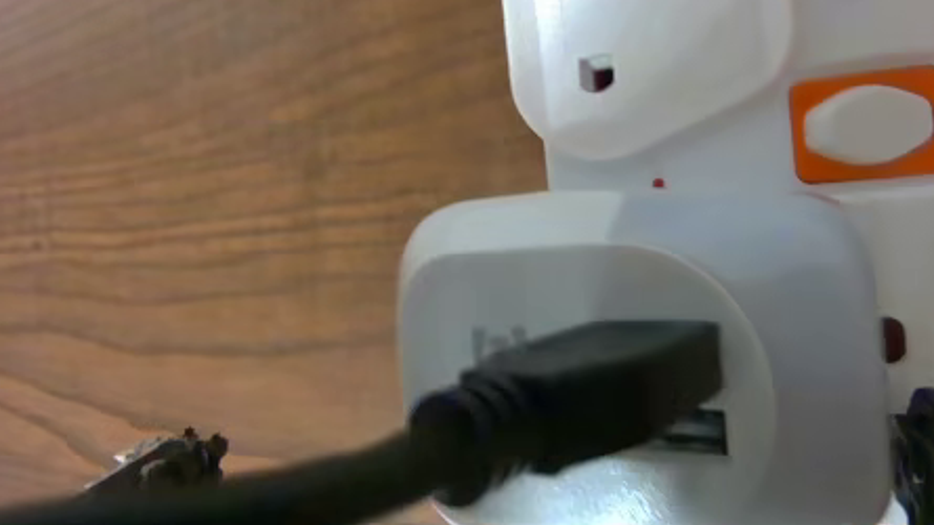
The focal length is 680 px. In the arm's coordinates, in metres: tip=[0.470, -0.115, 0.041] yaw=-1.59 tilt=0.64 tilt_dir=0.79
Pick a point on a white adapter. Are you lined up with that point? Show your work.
White adapter: at (529, 263)
Going straight down, the gripper lands at: (529, 476)
Error right in the picture ≈ 0.003 m
Error up in the picture ≈ 0.030 m
Picture right, in the arm's axes = (cos(yaw), sin(yaw)) = (cos(-1.59), sin(-1.59)) = (-0.019, -1.000)
Picture up, in the arm's axes = (-sin(yaw), cos(yaw)) = (1.000, -0.019)
Move = error right × picture right + error up × picture up = 0.003 × (-0.019, -1.000) + 0.030 × (1.000, -0.019) = (0.030, -0.004) m
New position = tip + move = (0.470, -0.115) + (0.030, -0.004) = (0.500, -0.119) m
Distance to move = √(0.030² + (-0.004)²) = 0.030 m
Lined up (within 0.02 m)? 0.030 ≥ 0.02, so no
